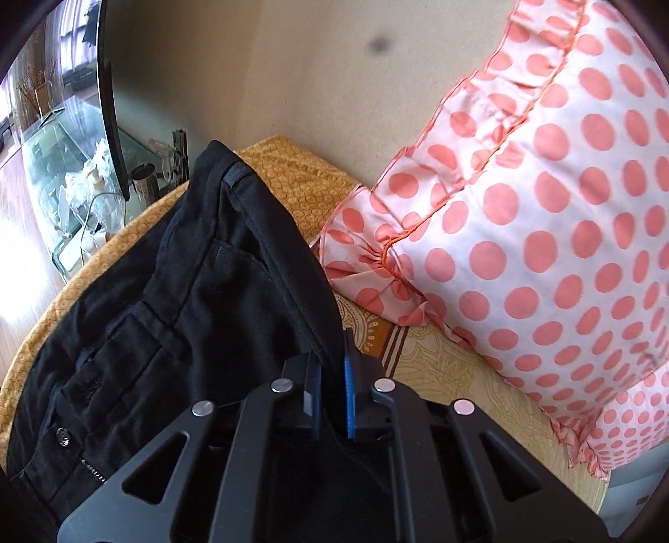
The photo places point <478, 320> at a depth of 7 inches.
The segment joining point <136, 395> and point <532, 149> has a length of 12 inches.
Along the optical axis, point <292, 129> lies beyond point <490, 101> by 7 inches.
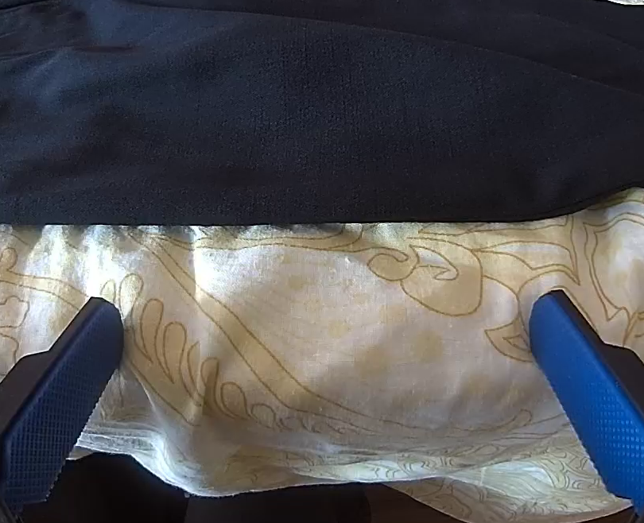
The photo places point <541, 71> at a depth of 6 inches.
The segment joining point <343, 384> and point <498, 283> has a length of 2 inches.
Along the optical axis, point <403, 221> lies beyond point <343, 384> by 1 inch.
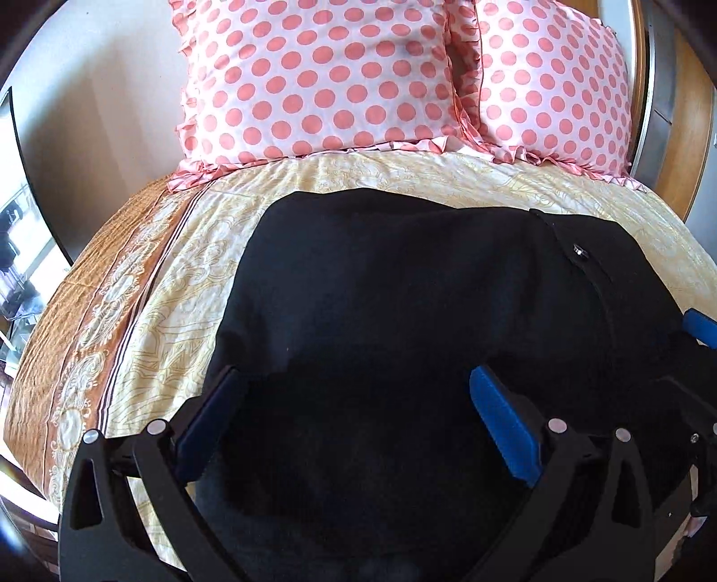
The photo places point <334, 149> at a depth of 14 inches.
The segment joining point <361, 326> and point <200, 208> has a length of 11 inches.
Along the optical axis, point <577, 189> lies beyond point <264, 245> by 5 inches.
